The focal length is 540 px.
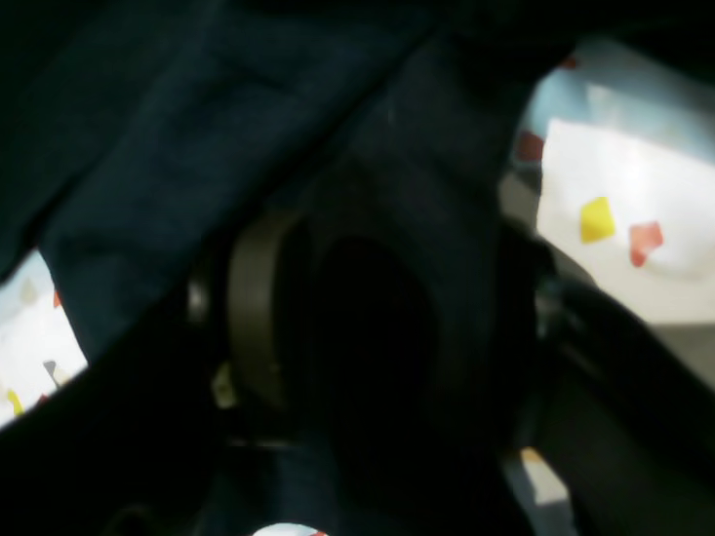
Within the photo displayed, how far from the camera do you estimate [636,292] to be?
0.304ft

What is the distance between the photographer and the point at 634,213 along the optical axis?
0.092m

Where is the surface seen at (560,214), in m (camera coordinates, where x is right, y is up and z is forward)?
(0.035, 0.009, 0.091)

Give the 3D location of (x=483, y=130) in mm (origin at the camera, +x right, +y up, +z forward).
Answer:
(23, 25, 97)

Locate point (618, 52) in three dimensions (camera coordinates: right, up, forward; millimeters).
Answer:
(43, 35, 86)

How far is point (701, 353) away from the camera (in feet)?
0.288

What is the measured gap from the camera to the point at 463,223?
0.098m

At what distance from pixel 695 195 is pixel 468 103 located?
0.042 meters

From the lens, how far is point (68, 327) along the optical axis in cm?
17.6

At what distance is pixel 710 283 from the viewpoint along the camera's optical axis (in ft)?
0.283

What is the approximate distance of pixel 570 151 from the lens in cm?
9.1

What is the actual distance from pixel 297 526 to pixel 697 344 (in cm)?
11.0

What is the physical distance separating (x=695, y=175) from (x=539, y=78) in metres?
0.031

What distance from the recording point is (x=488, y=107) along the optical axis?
0.316 ft

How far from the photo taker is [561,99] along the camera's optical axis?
9.1 cm
